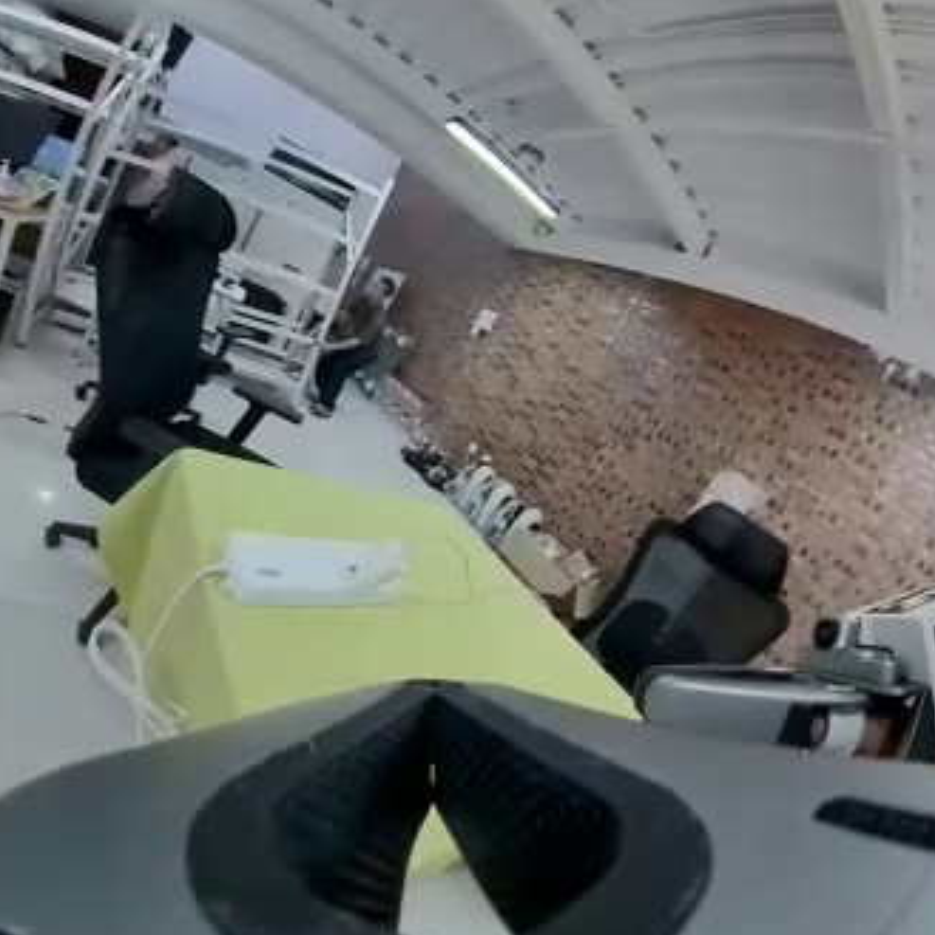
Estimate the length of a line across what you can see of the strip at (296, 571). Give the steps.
Actual size ≈ 19.9 cm
Opposite edges: (225, 567), (401, 578)
Size in the image = sqrt((401 - 225)^2 + (578 - 567)^2) = 176 px
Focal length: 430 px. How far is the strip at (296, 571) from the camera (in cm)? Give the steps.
Distance = focal length * actual size / size in the image = 430 * 19.9 / 176 = 48.6 cm
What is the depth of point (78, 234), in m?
2.35
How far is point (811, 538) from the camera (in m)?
1.83
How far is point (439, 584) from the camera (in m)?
0.67
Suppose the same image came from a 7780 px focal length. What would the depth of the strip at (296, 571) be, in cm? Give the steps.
Distance = focal length * actual size / size in the image = 7780 * 19.9 / 176 = 879.7 cm
